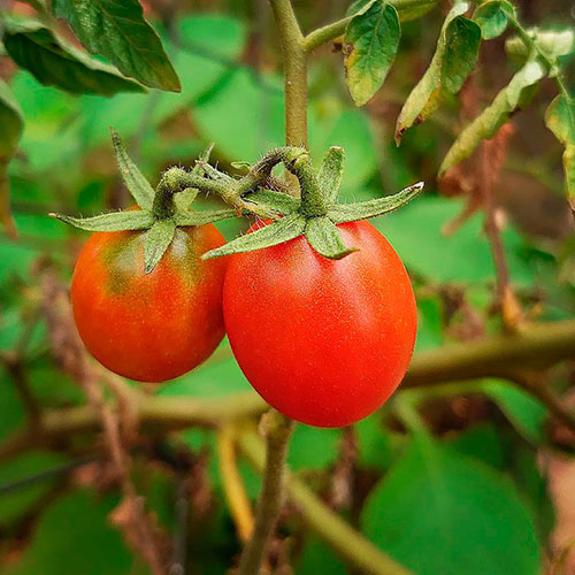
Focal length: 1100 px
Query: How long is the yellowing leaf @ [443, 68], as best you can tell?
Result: around 2.9 cm
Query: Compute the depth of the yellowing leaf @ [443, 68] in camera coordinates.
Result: Maybe 20.6 cm.
